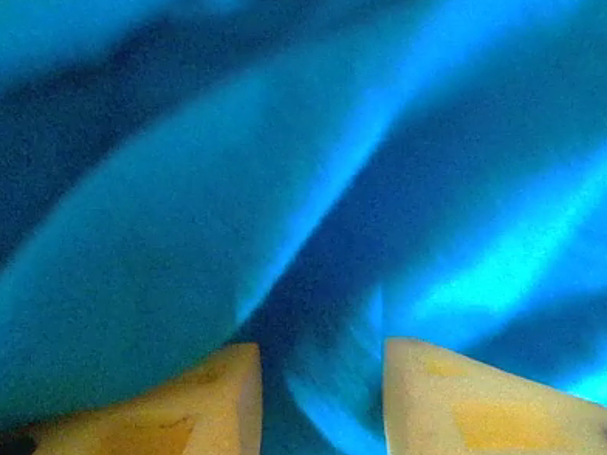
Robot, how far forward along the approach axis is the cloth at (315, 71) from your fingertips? 1.5 cm
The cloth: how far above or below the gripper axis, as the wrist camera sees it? up by 4.4 cm
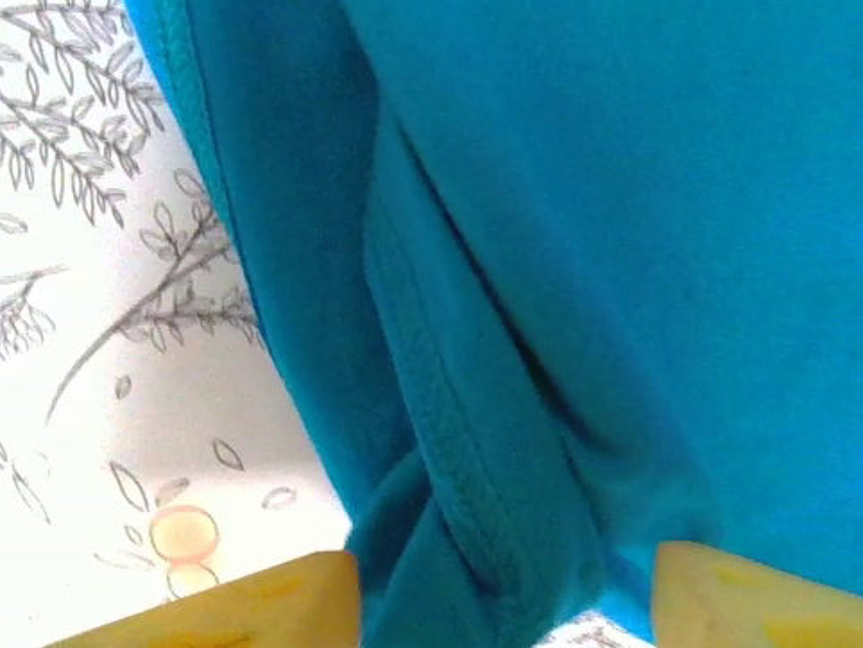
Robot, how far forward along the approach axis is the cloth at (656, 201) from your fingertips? 4.3 cm
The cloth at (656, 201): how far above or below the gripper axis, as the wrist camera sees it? up by 4.0 cm
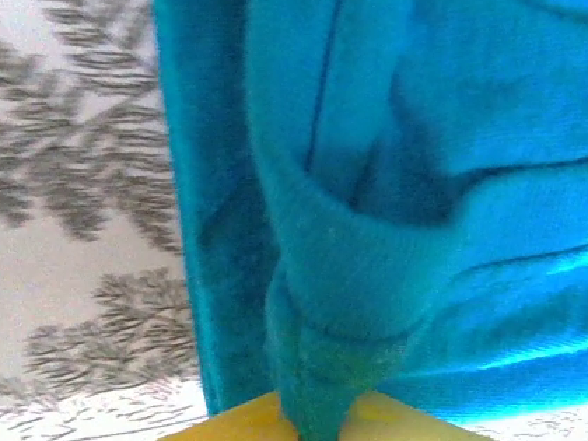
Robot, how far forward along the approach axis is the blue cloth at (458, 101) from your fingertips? 2.3 cm
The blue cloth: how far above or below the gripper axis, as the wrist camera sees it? up by 4.9 cm
